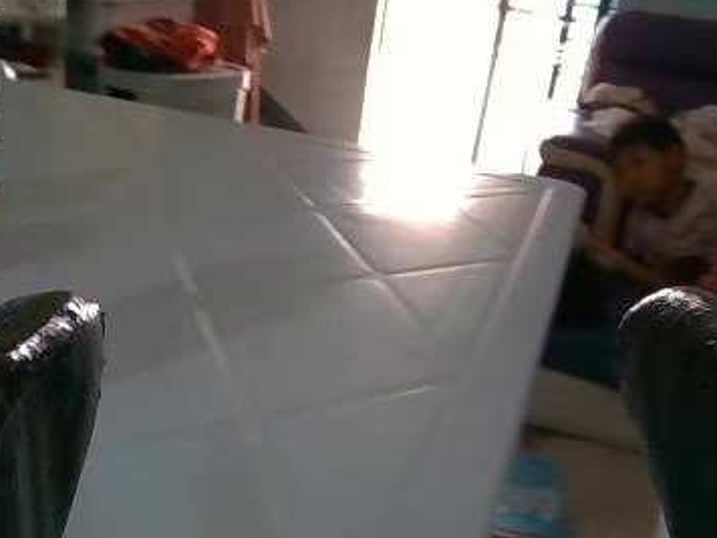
Please determine how far apart the surface at <464, 373> and the surface at <266, 262> are. [millimeters] Reply in plain English.

The direct distance between the surface at <464, 373> and the surface at <266, 262> works out to 144 mm.

What's the distance from my viewpoint to the surface at <289, 232>, in millimeters? Reply in plain English.

Along the camera's viewing axis, the surface at <289, 232> is 514 mm out.

Quick one: depth of the surface at <266, 262>, in millimeters? Reply in plain English.

Seen from the camera, the surface at <266, 262> lies at a depth of 461 mm.

Can you measure the surface at <530, 232> to the surface at <186, 516>, in millimeters? Reply in plain English.

The surface at <530, 232> and the surface at <186, 516> sit about 373 mm from each other.

Distance, the surface at <528, 230> to the surface at <289, 232>, in millimeters? Reply in plain English.

The estimated distance from the surface at <289, 232> to the surface at <528, 230> is 171 mm.

Is the surface at <186, 516> nearer to the camera than the surface at <528, 230>, or the other way round? Reply in plain English.

Of the surface at <186, 516> and the surface at <528, 230>, the one nearer the lens is the surface at <186, 516>.

How far is the surface at <464, 373> from me, looking through this camera, in millimeters? Reply in plain English.

The distance from the camera to the surface at <464, 373> is 368 mm.

Give me the range from the camera to the surface at <470, 446>. [millimeters] Reply in plain English.

The image puts the surface at <470, 446> at a depth of 313 mm.

